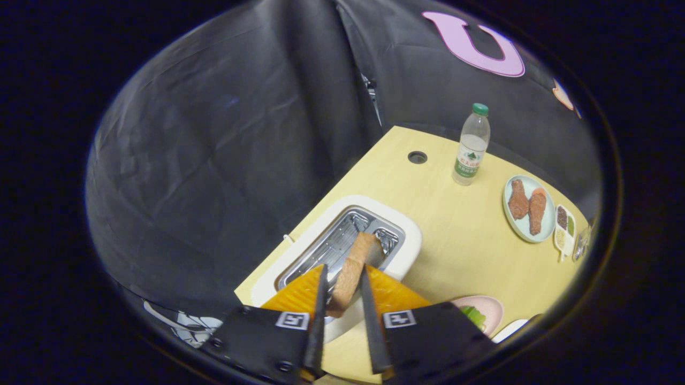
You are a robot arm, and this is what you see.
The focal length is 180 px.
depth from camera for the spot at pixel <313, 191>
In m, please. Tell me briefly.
Roughly 0.607 m.
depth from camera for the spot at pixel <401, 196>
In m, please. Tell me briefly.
Roughly 0.395 m.
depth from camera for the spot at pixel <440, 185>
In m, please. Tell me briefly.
Roughly 0.389 m.
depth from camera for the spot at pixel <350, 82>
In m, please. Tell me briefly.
Roughly 0.477 m.
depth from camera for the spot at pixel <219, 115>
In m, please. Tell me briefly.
Roughly 0.289 m.
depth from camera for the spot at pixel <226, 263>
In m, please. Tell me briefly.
Roughly 0.480 m.
